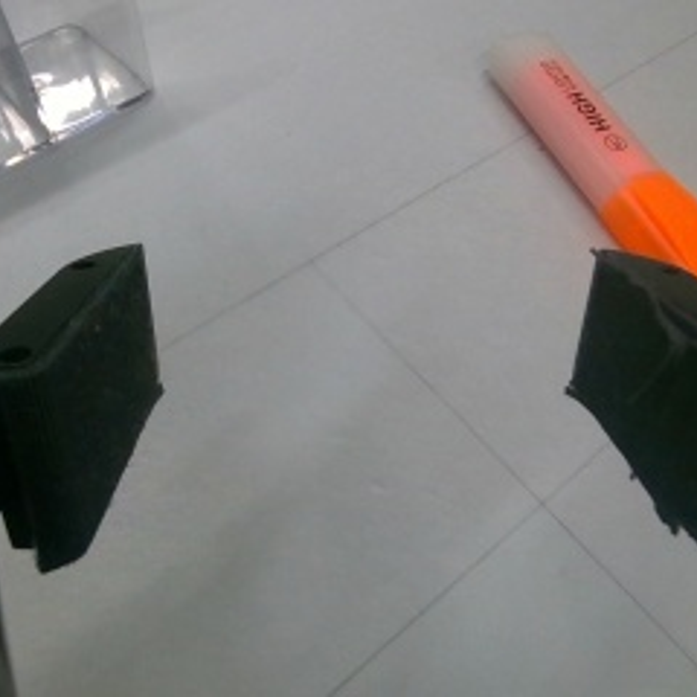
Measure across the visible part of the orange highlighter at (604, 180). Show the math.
Physical span ≈ 2.4 cm
Opposite edges: (584, 199), (642, 146)
Apparent span = √((642 − 584)² + (199 − 146)²) = 79 px
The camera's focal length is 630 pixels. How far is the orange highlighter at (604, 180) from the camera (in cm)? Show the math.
Distance = focal length × physical span ÷ apparent span = 630 × 2.4 ÷ 79 = 19.1 cm
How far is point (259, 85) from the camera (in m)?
0.230
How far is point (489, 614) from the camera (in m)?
0.138
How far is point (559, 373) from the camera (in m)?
0.171
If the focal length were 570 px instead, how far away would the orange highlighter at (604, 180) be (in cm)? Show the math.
Distance = focal length × physical span ÷ apparent span = 570 × 2.4 ÷ 79 = 17.3 cm
